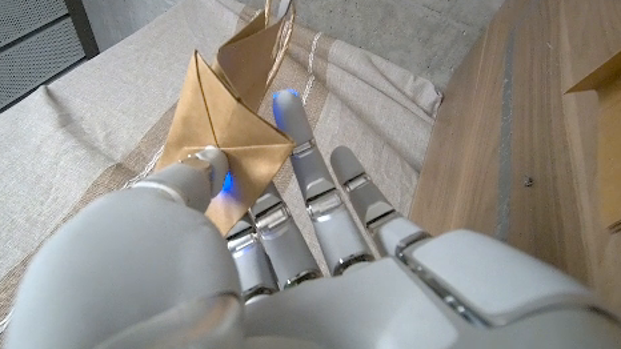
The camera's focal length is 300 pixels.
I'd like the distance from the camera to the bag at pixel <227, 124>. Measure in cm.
The bag at pixel <227, 124> sits about 12.1 centimeters away.
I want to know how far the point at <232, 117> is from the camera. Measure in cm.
It's roughly 12.0 centimeters from the lens.
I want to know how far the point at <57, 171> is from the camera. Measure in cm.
I'd say 48.3 centimeters.
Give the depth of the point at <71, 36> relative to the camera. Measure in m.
It's roughly 1.290 meters from the lens.
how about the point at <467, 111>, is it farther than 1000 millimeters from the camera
No
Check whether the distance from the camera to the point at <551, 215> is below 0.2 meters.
No
